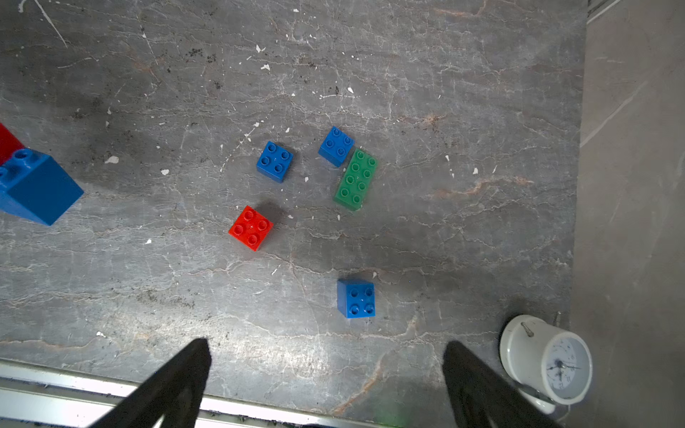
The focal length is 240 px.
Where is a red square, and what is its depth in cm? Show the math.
Pixel: (250, 228)
Endpoints: (237, 218), (264, 238)
Size in pixels = sqrt((264 - 237)^2 + (238 - 218)^2) = 34 px
Physical size: about 3.2 cm
Depth = focal length * physical size / size in pixels = 240 * 3.2 / 34 = 22.6 cm
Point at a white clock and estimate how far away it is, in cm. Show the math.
Pixel: (546, 358)
Endpoints: (534, 388), (559, 328)
Size in pixels = sqrt((559 - 534)^2 + (388 - 328)^2) = 65 px
Physical size: about 7.1 cm
Depth = focal length * physical size / size in pixels = 240 * 7.1 / 65 = 26.2 cm
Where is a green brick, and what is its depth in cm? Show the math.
Pixel: (360, 171)
Endpoints: (345, 206), (368, 154)
Size in pixels = sqrt((368 - 345)^2 + (206 - 154)^2) = 57 px
Physical size: about 6.7 cm
Depth = focal length * physical size / size in pixels = 240 * 6.7 / 57 = 28.2 cm
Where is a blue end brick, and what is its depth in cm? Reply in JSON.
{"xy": [355, 291], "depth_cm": 25.0}
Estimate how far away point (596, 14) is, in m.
0.457
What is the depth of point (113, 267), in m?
0.244
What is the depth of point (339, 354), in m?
0.277
